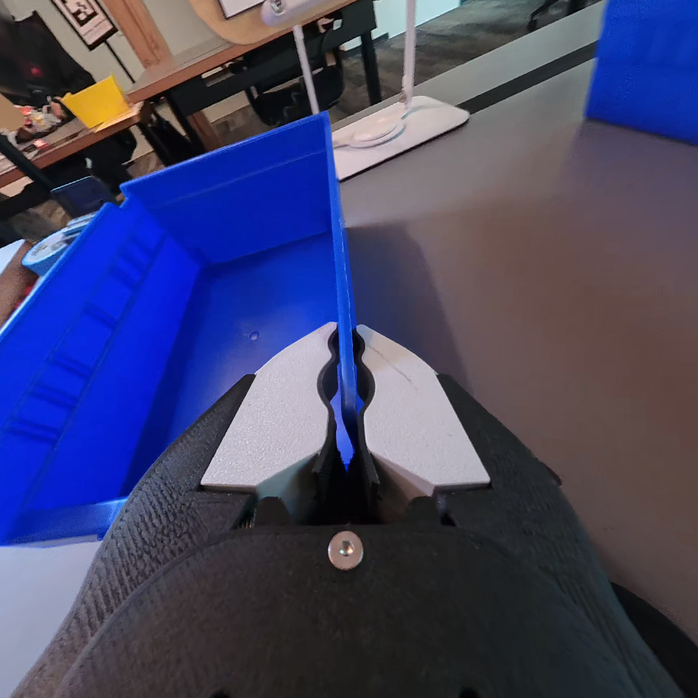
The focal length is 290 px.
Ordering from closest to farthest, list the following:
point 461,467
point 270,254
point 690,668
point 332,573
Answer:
point 332,573, point 461,467, point 690,668, point 270,254

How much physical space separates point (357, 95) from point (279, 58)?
1.922 metres

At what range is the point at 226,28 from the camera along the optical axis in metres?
0.294

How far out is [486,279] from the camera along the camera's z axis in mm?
234

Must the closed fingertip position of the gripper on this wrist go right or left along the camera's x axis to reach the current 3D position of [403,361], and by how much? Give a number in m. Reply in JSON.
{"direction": "right", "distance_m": 0.019}

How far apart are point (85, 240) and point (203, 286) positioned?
4.33 inches

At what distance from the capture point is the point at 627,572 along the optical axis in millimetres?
124

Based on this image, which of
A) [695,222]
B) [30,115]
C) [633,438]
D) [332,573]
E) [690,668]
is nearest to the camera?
[332,573]

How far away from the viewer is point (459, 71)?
0.503m

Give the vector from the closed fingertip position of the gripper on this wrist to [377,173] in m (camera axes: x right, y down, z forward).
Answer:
(0.037, -0.216, 0.233)

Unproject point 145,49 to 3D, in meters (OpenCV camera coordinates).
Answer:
(-1.218, -1.796, 1.757)

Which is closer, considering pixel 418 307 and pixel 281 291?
pixel 418 307

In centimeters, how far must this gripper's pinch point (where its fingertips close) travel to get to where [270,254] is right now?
22.9

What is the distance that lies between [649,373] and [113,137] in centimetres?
189.8

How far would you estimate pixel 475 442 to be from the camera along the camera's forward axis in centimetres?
7.2

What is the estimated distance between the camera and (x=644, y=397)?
0.159 metres

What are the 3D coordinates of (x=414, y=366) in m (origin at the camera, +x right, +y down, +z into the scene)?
(0.022, 0.006, 0.098)

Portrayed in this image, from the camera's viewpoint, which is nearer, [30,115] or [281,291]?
[281,291]

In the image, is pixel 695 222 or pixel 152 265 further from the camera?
pixel 152 265

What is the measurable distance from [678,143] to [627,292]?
0.643 feet

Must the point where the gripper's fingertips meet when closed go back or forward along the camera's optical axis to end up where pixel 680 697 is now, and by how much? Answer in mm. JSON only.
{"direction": "back", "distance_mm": 105}

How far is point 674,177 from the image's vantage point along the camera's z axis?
241mm

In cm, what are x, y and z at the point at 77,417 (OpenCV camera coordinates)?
(-18.3, 4.6, 19.8)

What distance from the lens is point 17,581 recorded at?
0.629 feet

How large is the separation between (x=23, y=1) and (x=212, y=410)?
4.998m

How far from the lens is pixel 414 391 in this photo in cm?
8.8
